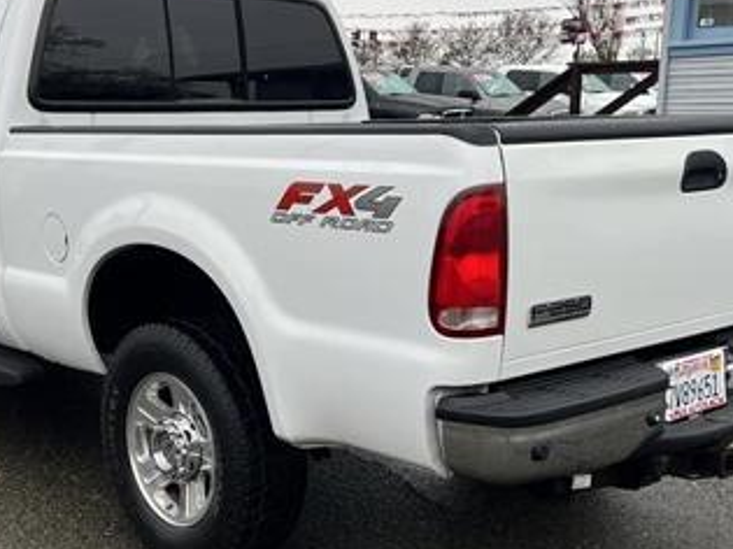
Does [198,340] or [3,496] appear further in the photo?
[3,496]

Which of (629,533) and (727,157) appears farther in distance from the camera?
(629,533)

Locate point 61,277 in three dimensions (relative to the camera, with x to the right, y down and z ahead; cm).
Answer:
(-110, 1, 396)

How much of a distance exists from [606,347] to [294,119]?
233 centimetres

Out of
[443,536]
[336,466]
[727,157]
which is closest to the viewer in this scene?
[727,157]

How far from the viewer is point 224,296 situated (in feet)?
11.3

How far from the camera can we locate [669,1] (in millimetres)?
12403

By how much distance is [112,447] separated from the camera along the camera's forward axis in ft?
12.8

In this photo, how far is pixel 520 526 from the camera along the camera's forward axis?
13.9 feet

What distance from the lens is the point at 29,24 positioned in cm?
425

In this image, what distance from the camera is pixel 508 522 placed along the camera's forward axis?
426 cm

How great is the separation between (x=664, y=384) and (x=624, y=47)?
173 feet

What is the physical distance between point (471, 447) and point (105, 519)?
1931mm

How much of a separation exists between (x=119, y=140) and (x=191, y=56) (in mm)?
1097

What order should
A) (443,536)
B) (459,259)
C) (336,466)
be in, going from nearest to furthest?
(459,259) → (443,536) → (336,466)

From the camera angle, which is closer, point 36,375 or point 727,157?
point 727,157

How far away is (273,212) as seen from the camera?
316 centimetres

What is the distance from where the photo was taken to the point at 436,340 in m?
2.81

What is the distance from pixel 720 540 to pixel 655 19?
1620 inches

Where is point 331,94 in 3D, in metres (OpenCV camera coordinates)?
(-0.17, -0.84, 5.30)

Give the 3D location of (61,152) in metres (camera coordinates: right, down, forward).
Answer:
(-1.07, -0.43, 3.90)

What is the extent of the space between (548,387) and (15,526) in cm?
219

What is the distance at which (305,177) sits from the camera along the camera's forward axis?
3.05 m
